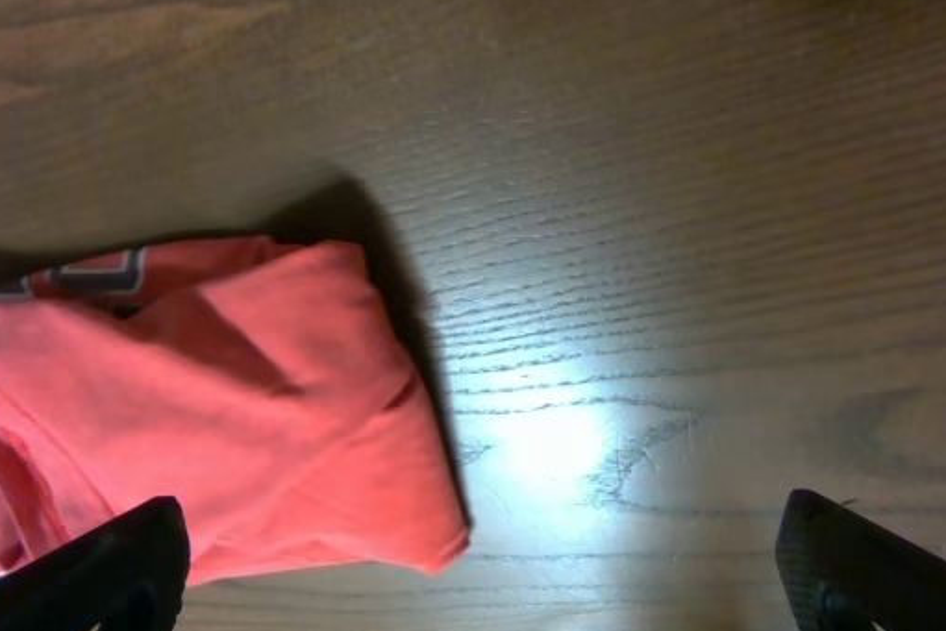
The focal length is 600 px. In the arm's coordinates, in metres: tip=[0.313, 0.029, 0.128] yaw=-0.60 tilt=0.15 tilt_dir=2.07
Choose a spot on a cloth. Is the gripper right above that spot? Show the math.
Cloth: at (234, 400)
Going straight down, the gripper lands at: (531, 285)
Error right in the picture: about -0.108 m
Error up in the picture: about -0.041 m
Picture right, in the arm's axes = (cos(yaw), sin(yaw)) = (cos(-0.60), sin(-0.60)) = (0.825, -0.565)
Picture up, in the arm's axes = (-sin(yaw), cos(yaw)) = (0.565, 0.825)
Move = error right * picture right + error up * picture up = -0.108 * (0.825, -0.565) + (-0.041) * (0.565, 0.825) = (-0.112, 0.027) m
New position = tip + move = (0.313, 0.029) + (-0.112, 0.027) = (0.201, 0.056) m
Length of the move = sqrt((-0.112)^2 + 0.027^2) = 0.115 m
Lined up (within 0.02 m)? 0.115 >= 0.02, so no
